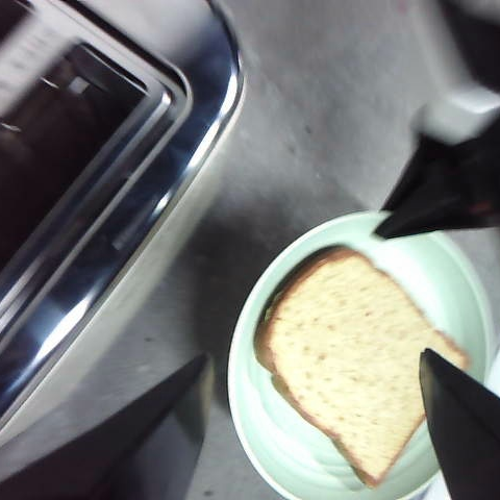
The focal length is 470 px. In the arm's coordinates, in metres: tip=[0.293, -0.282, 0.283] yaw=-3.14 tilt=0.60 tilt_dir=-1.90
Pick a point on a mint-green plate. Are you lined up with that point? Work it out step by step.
Mint-green plate: pixel (293, 455)
Spot straight below the gripper: (255, 356)
Error right in the image: about 0.029 m
Error up in the image: about -0.065 m
Image right, in the arm's axes = (cos(yaw), sin(yaw)) = (cos(-3.14), sin(-3.14)) = (-1.000, -0.002)
Image up, in the arm's axes = (-sin(yaw), cos(yaw)) = (0.002, -1.000)
Move = error right * image right + error up * image up = 0.029 * (-1.000, -0.002) + (-0.065) * (0.002, -1.000) = (-0.029, 0.065) m
Target = tip + move = (0.293, -0.282) + (-0.029, 0.065) = (0.264, -0.217) m
Distance to move = sqrt((-0.029)^2 + 0.065^2) = 0.071 m
Lined up (within 0.02 m)? 0.071 >= 0.02, so no
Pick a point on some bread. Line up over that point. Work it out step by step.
Bread: pixel (342, 339)
Spot straight below the gripper: (255, 356)
Error right in the image: about 0.053 m
Error up in the image: about 0.011 m
Image right, in the arm's axes = (cos(yaw), sin(yaw)) = (cos(-3.14), sin(-3.14)) = (-1.000, -0.002)
Image up, in the arm's axes = (-sin(yaw), cos(yaw)) = (0.002, -1.000)
Move = error right * image right + error up * image up = 0.053 * (-1.000, -0.002) + 0.011 * (0.002, -1.000) = (-0.053, -0.011) m
Target = tip + move = (0.293, -0.282) + (-0.053, -0.011) = (0.240, -0.293) m
Distance to move = sqrt((-0.053)^2 + (-0.011)^2) = 0.054 m
Lined up already (within 0.02 m)? 0.054 >= 0.02, so no
